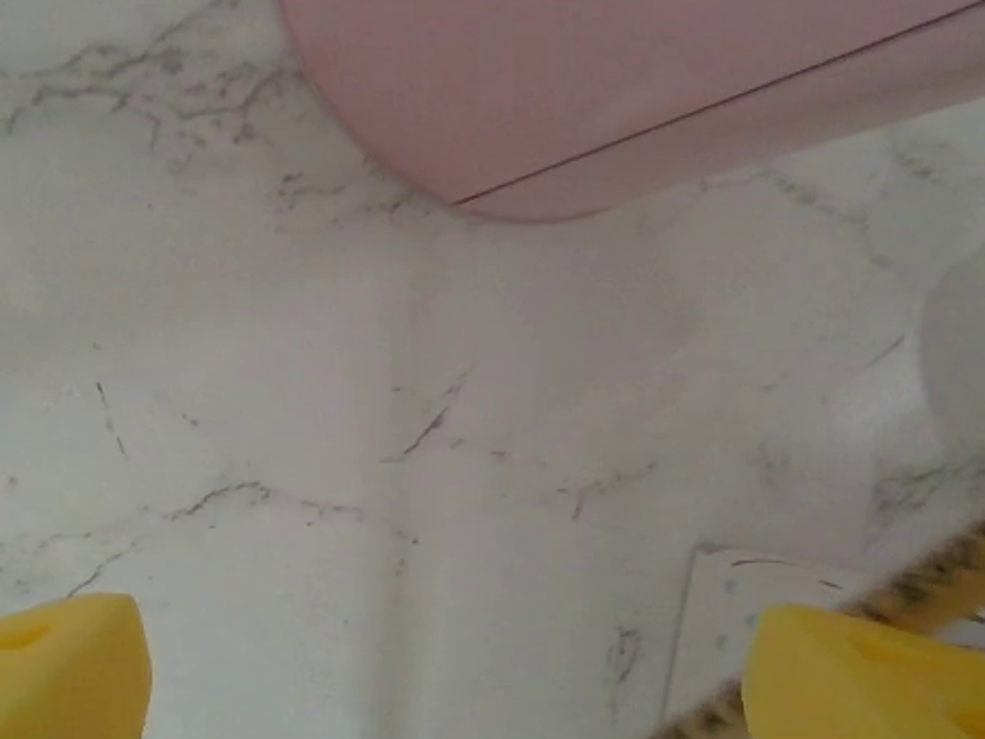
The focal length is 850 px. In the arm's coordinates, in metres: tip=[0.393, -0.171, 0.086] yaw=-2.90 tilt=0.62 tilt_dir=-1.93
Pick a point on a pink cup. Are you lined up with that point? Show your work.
Pink cup: pixel (662, 14)
Going straight down, the gripper lands at: (308, 532)
Offset right in the image ~ 0.018 m
Offset up in the image ~ 0.069 m
Image right, in the arm's axes = (cos(yaw), sin(yaw)) = (cos(-2.90), sin(-2.90)) = (-0.971, -0.239)
Image up, in the arm's axes = (-sin(yaw), cos(yaw)) = (0.239, -0.971)
Move = offset right * image right + offset up * image up = 0.018 * (-0.971, -0.239) + 0.069 * (0.239, -0.971) = (-0.001, -0.071) m
Target = tip + move = (0.393, -0.171) + (-0.001, -0.071) = (0.392, -0.242) m
Distance to move = sqrt((-0.001)**2 + (-0.071)**2) = 0.071 m
Lined up (within 0.02 m)? 0.071 >= 0.02, so no
